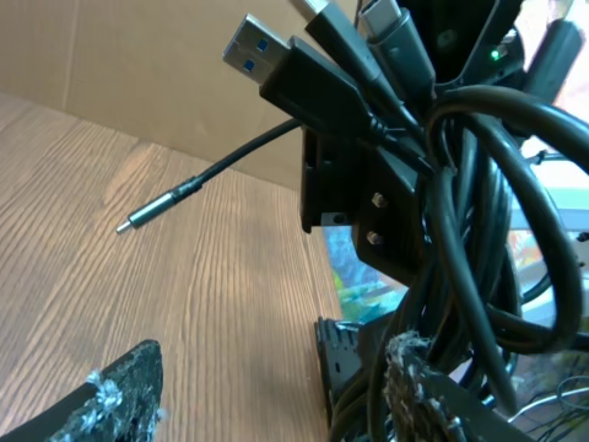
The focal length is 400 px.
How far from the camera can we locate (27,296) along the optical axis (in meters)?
0.458

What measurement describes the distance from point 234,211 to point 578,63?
0.744 meters

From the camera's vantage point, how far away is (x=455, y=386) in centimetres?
7.3

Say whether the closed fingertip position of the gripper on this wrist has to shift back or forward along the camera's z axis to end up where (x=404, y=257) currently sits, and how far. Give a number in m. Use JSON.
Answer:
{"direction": "forward", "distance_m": 0.089}

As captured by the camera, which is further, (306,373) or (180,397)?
(306,373)

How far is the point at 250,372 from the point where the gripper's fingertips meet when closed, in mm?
448

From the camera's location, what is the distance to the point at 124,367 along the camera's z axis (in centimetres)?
7.5

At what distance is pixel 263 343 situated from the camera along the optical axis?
55.6 cm

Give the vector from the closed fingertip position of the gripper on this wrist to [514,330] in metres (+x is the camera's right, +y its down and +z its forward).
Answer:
(0.064, -0.004, 0.015)

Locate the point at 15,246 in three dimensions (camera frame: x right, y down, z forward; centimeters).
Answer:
(-36.2, 3.3, 50.3)

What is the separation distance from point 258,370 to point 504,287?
44.5 centimetres

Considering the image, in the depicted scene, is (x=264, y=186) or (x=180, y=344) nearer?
(x=180, y=344)

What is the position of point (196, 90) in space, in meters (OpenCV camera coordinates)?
(-0.194, -0.259, 0.785)

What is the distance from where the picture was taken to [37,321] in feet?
1.447

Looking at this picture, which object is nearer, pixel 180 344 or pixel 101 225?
pixel 180 344

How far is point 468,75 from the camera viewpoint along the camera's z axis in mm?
158

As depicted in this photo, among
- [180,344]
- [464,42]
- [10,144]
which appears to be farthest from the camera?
[10,144]

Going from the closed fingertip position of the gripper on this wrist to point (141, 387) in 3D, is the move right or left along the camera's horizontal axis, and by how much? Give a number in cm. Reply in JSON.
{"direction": "left", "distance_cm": 2.7}

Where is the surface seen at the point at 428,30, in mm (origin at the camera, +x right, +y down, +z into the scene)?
(50, -71, 148)

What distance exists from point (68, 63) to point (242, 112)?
13.40 inches

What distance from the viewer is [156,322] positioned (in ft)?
1.669

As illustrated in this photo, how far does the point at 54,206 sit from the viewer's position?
1.922ft

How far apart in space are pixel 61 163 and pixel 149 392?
27.61 inches

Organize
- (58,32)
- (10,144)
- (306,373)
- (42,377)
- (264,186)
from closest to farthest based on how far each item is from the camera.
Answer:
(42,377) < (306,373) < (10,144) < (58,32) < (264,186)

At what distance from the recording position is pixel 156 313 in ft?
1.702

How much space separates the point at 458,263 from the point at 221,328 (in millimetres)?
478

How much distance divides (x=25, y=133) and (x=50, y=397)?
1.657ft
